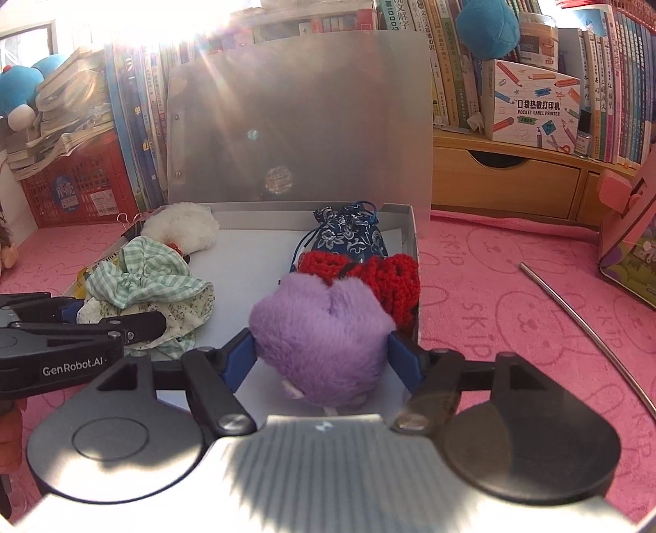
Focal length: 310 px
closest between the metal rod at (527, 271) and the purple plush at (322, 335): purple plush
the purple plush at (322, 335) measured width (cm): 6
